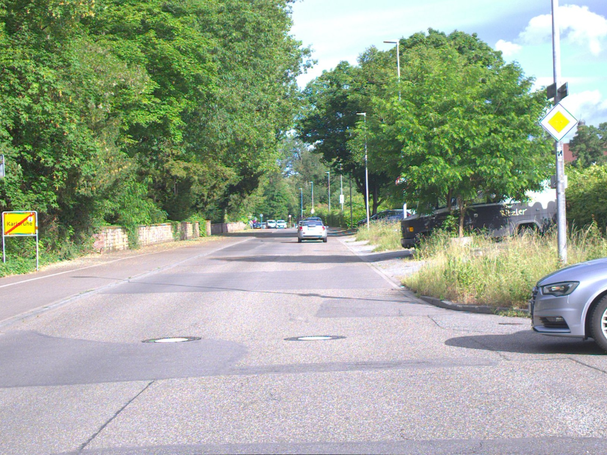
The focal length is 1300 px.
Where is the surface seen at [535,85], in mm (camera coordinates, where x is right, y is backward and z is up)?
(7025, -39375, 4271)

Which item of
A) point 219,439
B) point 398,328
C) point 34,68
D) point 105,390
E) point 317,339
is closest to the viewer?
point 219,439

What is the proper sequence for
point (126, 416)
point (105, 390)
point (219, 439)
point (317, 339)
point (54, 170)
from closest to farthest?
point (219, 439), point (126, 416), point (105, 390), point (317, 339), point (54, 170)

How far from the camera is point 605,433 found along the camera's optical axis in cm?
829

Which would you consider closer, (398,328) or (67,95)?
(398,328)

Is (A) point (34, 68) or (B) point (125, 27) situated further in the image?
(B) point (125, 27)

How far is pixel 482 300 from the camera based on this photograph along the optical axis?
20.7 meters

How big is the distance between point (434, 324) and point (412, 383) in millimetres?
7341

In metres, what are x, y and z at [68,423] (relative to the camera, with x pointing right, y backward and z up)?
(-1.71, -9.40, -1.41)

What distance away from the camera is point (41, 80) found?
3824cm

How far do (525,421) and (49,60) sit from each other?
32600mm

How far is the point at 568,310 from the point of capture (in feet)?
42.2

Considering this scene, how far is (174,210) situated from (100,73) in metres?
38.9

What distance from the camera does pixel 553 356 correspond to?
13084mm

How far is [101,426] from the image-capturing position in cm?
905

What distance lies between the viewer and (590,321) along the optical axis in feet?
41.7

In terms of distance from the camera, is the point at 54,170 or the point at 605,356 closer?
the point at 605,356

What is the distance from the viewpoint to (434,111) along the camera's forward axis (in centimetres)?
3849

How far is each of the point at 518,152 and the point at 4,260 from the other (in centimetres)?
1516

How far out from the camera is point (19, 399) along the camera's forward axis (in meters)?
11.0

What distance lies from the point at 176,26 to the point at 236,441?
4855 centimetres

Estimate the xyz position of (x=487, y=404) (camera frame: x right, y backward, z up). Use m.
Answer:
(1.36, -9.66, -1.30)

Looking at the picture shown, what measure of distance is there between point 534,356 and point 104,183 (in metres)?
31.8
